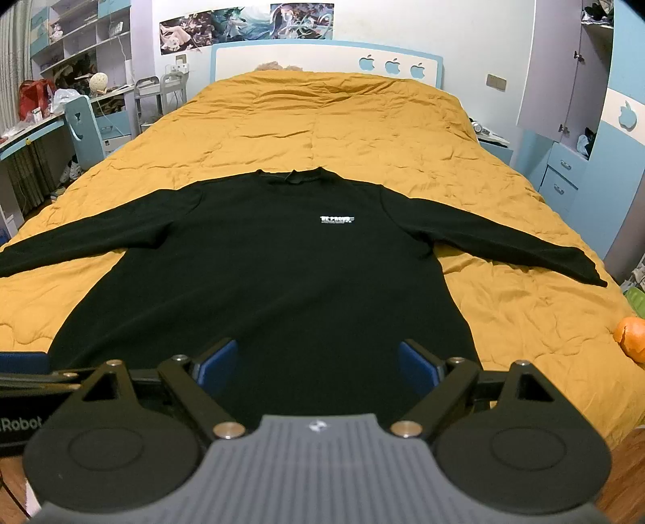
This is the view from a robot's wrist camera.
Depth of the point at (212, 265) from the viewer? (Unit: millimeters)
The distance from the camera to the point at (212, 265) is 458 millimeters.
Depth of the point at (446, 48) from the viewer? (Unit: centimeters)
The point at (446, 48) sits 151.9 centimeters from the camera.
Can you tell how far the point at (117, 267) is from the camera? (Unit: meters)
In camera coordinates, the point at (117, 267) has a depth of 0.439 meters.
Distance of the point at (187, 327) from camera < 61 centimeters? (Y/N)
Y
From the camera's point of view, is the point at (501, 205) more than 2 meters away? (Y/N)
N
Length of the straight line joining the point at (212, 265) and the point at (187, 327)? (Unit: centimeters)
The Euclidean distance from the point at (212, 265) to the point at (187, 327) measures 13.7 centimeters.
